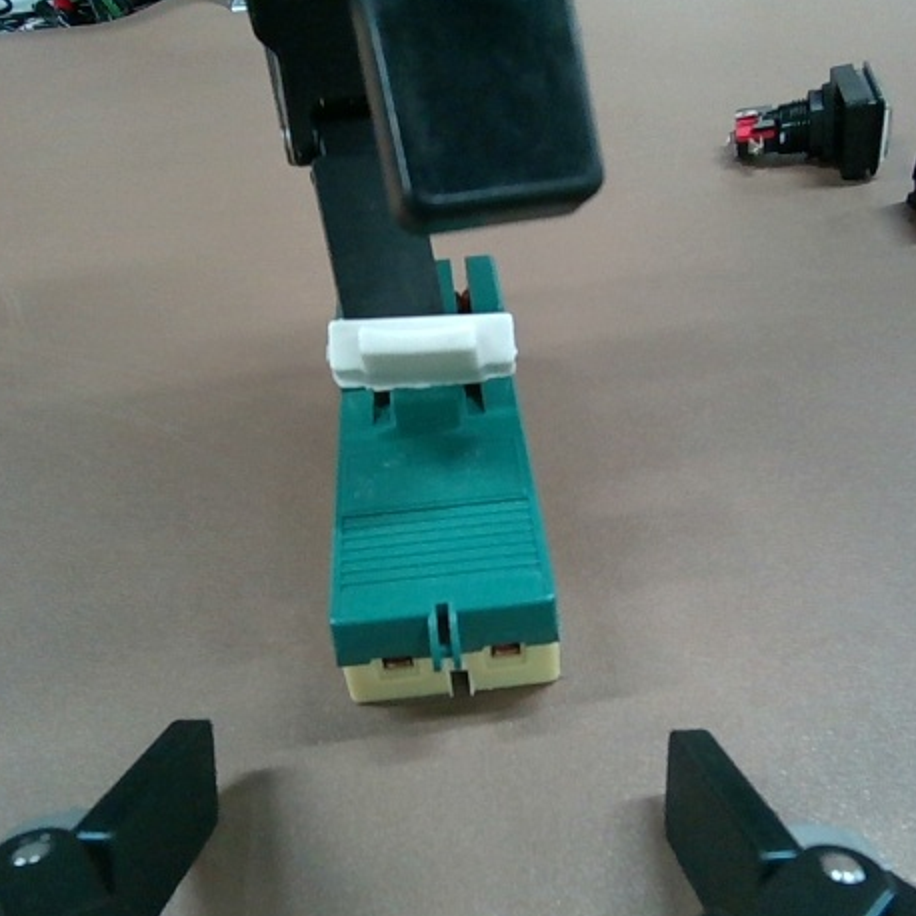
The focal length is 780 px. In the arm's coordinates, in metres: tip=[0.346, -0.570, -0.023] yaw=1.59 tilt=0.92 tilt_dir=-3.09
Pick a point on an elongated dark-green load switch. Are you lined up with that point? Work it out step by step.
Elongated dark-green load switch: at (439, 545)
Where the gripper would land if lowered vertically: (443, 767)
Error right in the picture ≈ 0.001 m
Error up in the picture ≈ 0.026 m
Picture right, in the arm's axes = (cos(yaw), sin(yaw)) = (cos(1.59), sin(1.59)) = (-0.019, 1.000)
Picture up, in the arm's axes = (-sin(yaw), cos(yaw)) = (-1.000, -0.019)
Move = error right · picture right + error up · picture up = 0.001 · (-0.019, 1.000) + 0.026 · (-1.000, -0.019) = (-0.026, 0.001) m
Target = tip + move = (0.346, -0.570) + (-0.026, 0.001) = (0.320, -0.569) m
Distance to move = √((-0.026)² + 0.001²) = 0.026 m
Lined up (within 0.02 m)? 0.026 ≥ 0.02, so no
